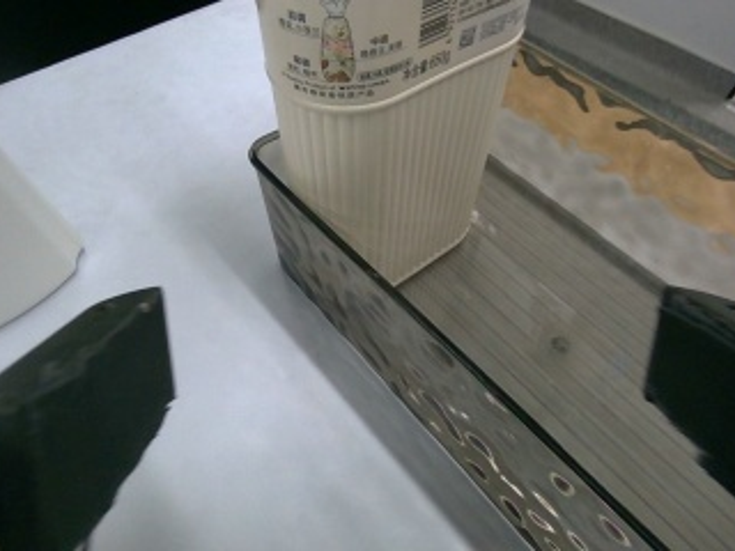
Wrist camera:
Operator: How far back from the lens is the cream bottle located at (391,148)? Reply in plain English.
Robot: The distance between the lens and the cream bottle located at (391,148) is 17.4cm.
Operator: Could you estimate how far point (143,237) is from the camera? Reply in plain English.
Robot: The camera sees point (143,237) at a depth of 27.5cm.
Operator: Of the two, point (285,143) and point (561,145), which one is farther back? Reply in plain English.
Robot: Of point (285,143) and point (561,145), the one sitting further away is point (561,145).
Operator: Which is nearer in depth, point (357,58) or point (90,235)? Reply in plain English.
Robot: Between point (357,58) and point (90,235), the one more in the foreground is point (357,58).
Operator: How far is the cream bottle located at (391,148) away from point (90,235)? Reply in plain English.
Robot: The segment joining the cream bottle located at (391,148) and point (90,235) has a length of 19.3cm.
